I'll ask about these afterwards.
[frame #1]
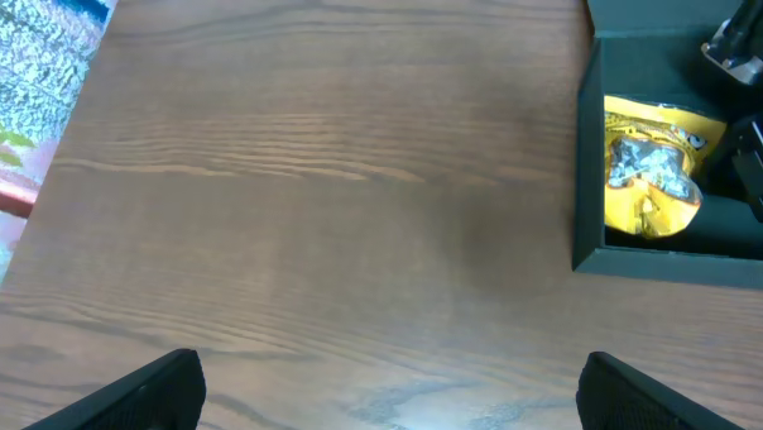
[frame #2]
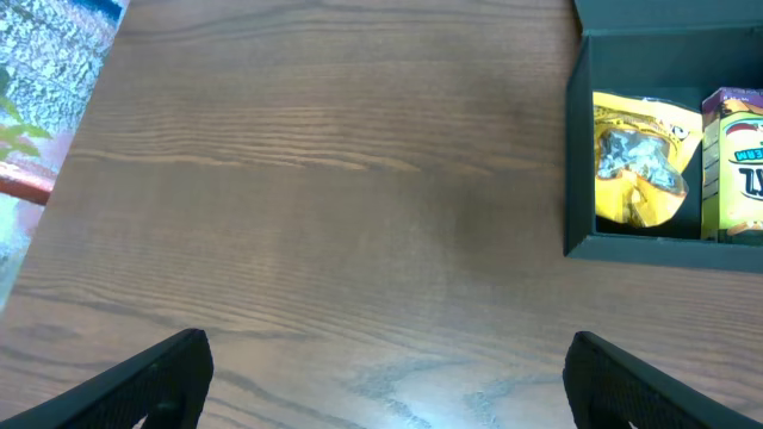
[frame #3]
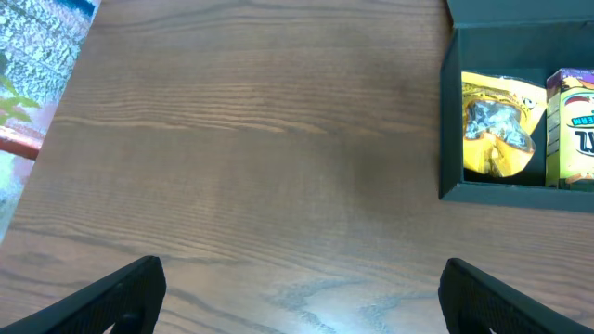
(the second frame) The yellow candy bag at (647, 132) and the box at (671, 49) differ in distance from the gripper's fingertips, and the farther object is the box.
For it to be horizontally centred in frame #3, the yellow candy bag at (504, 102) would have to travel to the left.
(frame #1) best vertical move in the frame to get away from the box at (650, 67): down
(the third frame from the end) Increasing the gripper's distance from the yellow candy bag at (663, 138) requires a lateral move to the left.
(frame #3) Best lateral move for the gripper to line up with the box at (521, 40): right.
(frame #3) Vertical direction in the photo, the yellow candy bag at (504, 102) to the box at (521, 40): up.
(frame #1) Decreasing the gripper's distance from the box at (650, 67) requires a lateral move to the right.
